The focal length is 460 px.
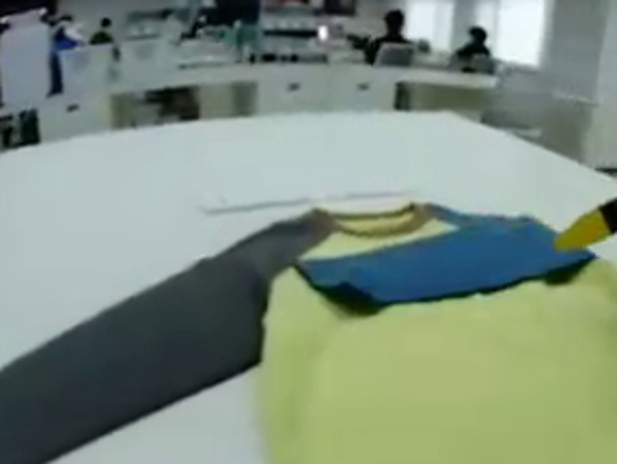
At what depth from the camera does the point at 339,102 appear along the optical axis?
2505mm

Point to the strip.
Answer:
(307, 201)

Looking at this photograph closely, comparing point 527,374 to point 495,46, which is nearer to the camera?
point 527,374

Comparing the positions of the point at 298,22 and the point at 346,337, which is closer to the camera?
the point at 346,337

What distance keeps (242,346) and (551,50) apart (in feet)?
16.422

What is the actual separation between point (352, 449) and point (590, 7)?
483.2 centimetres

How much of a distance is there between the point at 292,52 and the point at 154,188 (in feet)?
18.222

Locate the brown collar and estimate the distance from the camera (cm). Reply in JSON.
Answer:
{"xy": [376, 221], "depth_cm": 48.7}

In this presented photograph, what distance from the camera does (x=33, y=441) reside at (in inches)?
8.28

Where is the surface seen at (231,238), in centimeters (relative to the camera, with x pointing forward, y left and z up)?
(45.7, 7.7, -0.5)

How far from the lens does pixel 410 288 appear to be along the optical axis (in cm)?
35.2

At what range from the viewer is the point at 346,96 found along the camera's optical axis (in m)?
2.502

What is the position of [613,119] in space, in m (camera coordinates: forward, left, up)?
(3.767, -2.978, 1.227)

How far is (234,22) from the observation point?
6024mm

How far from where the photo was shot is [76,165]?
2.441ft

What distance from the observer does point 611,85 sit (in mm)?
3613

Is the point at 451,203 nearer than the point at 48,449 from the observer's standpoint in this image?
No

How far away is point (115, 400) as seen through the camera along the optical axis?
24.5 centimetres

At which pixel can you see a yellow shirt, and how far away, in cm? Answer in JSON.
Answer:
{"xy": [490, 424], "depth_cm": 22.6}

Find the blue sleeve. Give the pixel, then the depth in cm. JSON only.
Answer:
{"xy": [436, 255], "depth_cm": 40.4}

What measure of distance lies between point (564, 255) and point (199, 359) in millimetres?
346
